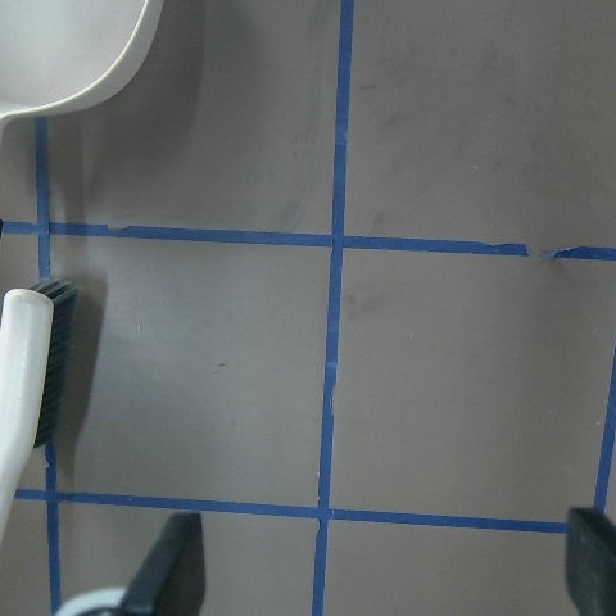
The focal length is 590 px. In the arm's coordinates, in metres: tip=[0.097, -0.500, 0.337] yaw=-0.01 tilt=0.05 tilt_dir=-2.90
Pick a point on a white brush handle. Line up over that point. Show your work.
White brush handle: at (28, 311)
Going straight down, the gripper lands at: (374, 335)
Offset right in the image ≈ -0.258 m
Offset up in the image ≈ 0.029 m
Image right, in the arm's axes = (cos(yaw), sin(yaw)) = (cos(-0.01), sin(-0.01)) = (1.000, -0.010)
Image up, in the arm's axes = (-sin(yaw), cos(yaw)) = (0.010, 1.000)
Move = offset right · image right + offset up · image up = -0.258 · (1.000, -0.010) + 0.029 · (0.010, 1.000) = (-0.258, 0.032) m
Goal = tip + move = (0.097, -0.500) + (-0.258, 0.032) = (-0.161, -0.468) m
Distance to move = √((-0.258)² + 0.032²) = 0.260 m
Lined up before moving (within 0.02 m)? 0.260 ≥ 0.02, so no
